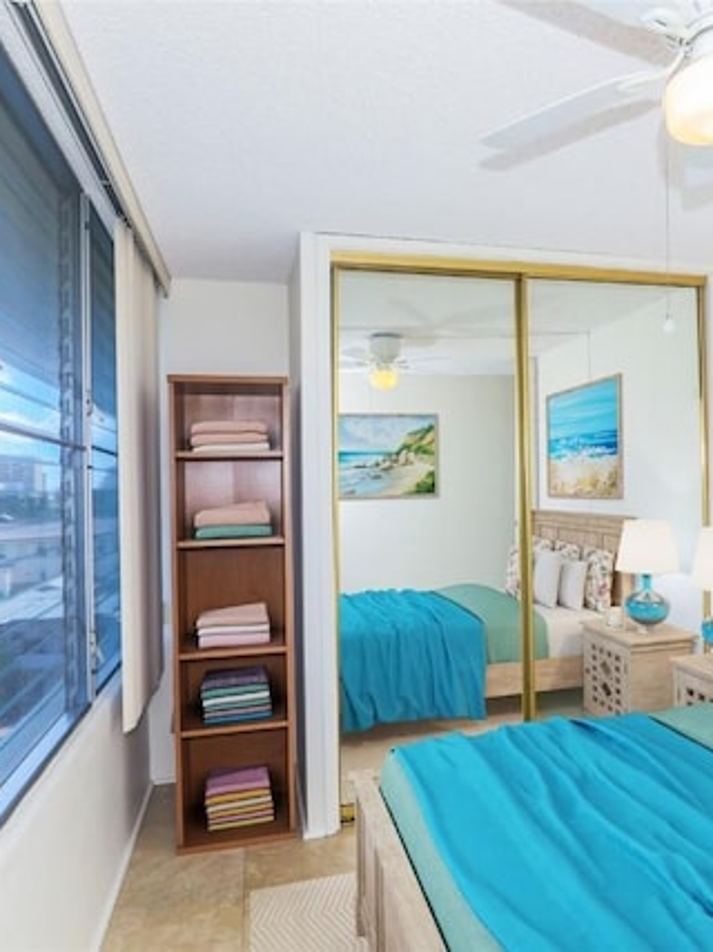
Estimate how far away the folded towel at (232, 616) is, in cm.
289.1
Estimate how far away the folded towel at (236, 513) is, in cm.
289.1
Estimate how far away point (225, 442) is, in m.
2.87
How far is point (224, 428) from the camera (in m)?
2.87
